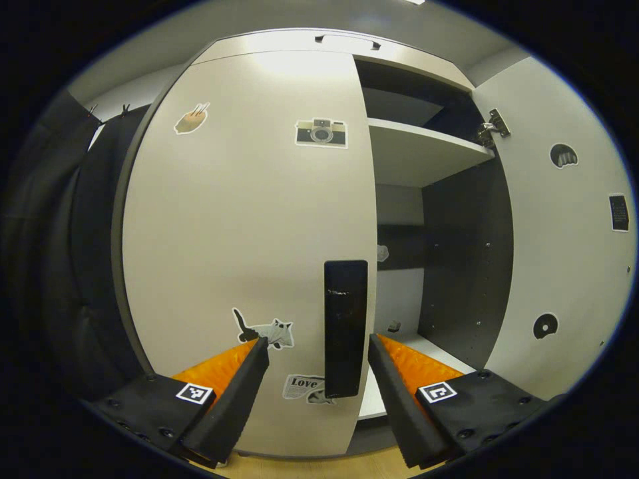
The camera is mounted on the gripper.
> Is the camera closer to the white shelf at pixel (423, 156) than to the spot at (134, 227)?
No
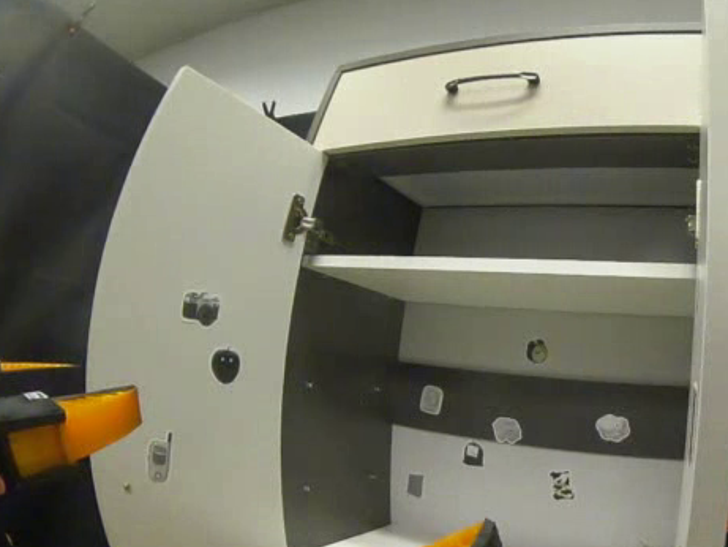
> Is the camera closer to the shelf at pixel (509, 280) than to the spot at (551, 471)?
Yes
